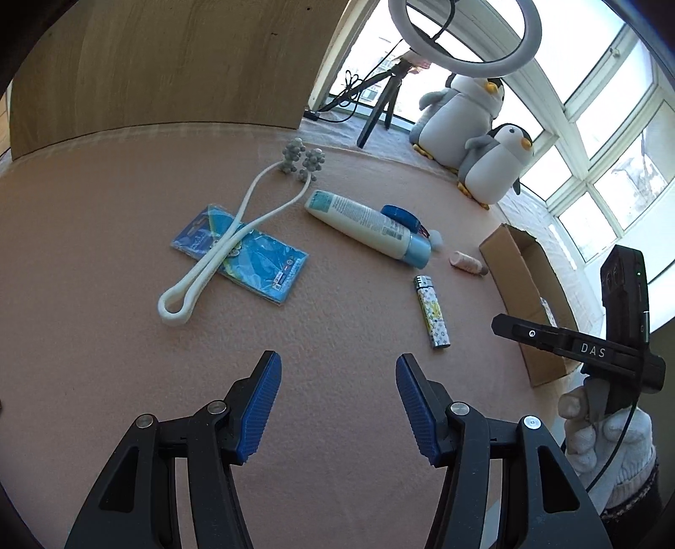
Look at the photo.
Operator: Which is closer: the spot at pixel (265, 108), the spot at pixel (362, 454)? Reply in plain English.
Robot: The spot at pixel (362, 454), by the look of it.
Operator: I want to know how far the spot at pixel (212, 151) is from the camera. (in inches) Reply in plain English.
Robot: Close to 10 inches.
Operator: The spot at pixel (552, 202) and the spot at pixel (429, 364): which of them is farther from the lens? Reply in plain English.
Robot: My answer is the spot at pixel (552, 202).
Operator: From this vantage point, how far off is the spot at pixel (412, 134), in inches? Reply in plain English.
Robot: I'd say 21 inches.
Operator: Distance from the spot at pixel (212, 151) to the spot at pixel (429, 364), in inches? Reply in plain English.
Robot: I get 14 inches.
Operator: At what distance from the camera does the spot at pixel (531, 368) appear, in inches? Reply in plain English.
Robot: Roughly 11 inches from the viewpoint.
